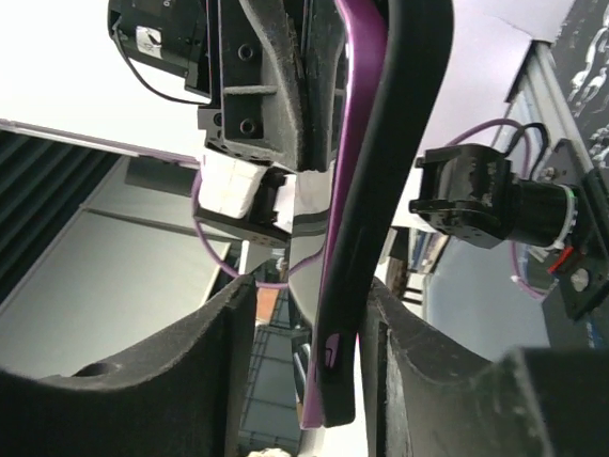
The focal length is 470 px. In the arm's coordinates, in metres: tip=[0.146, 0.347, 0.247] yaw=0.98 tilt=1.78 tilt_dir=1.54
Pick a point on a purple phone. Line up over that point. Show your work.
Purple phone: pixel (352, 37)
Spot straight below the gripper: right of the picture
Error right in the picture ~ 0.047 m, after correcting for the viewing angle (in raw pixels, the point is left of the landing spot)
Error up in the picture ~ -0.067 m
Picture right, in the arm's axes = (cos(yaw), sin(yaw)) = (cos(0.98), sin(0.98)) = (0.557, 0.830)
Picture up, in the arm's axes = (-sin(yaw), cos(yaw)) = (-0.830, 0.557)
Move = error right * picture right + error up * picture up = 0.047 * (0.557, 0.830) + (-0.067) * (-0.830, 0.557) = (0.082, 0.002) m
Goal = tip + move = (0.146, 0.347) + (0.082, 0.002) = (0.228, 0.349) m
Distance to move = sqrt(0.082**2 + 0.002**2) = 0.082 m
Lined up to begin with (within 0.02 m)? 0.082 >= 0.02, so no
